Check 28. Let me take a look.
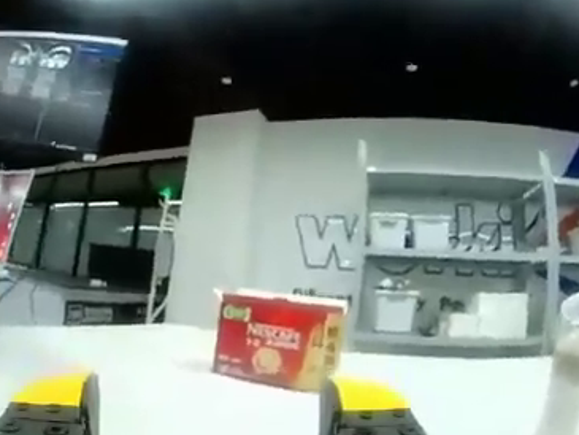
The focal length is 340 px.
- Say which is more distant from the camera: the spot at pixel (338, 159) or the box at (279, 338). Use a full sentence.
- Ranking the spot at pixel (338, 159) and the box at (279, 338) by depth, the farther comes out as the spot at pixel (338, 159).
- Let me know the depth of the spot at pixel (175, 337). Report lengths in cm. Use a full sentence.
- Measured from the camera, the spot at pixel (175, 337) is 93 centimetres away.
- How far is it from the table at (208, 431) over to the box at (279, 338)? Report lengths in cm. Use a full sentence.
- The distance separating the table at (208, 431) and the box at (279, 338) is roughly 27 centimetres.
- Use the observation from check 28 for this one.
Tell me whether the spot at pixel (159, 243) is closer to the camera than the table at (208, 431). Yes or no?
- No
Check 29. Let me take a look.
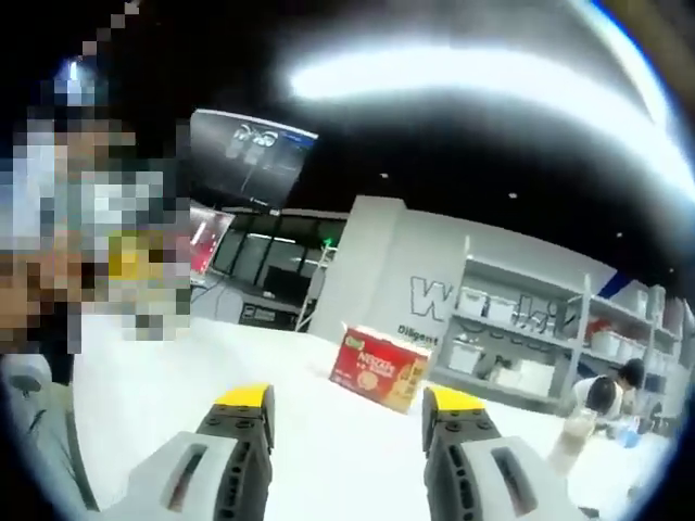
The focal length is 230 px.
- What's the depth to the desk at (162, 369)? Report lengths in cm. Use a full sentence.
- In this image, the depth of the desk at (162, 369) is roughly 28 centimetres.
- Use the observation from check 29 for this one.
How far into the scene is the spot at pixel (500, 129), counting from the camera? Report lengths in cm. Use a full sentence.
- The spot at pixel (500, 129) is at a depth of 128 centimetres.
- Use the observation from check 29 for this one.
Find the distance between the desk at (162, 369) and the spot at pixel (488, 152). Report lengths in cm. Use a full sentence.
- Between the desk at (162, 369) and the spot at pixel (488, 152), the distance is 248 centimetres.
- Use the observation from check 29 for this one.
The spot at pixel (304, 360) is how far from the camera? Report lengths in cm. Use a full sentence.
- Along the camera's viewing axis, the spot at pixel (304, 360) is 72 centimetres out.
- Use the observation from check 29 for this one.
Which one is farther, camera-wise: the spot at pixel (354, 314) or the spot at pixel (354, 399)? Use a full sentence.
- Between the spot at pixel (354, 399) and the spot at pixel (354, 314), the one that lies farther from the camera is the spot at pixel (354, 314).
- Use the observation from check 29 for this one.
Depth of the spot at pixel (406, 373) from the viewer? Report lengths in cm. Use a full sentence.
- Measured from the camera, the spot at pixel (406, 373) is 54 centimetres away.
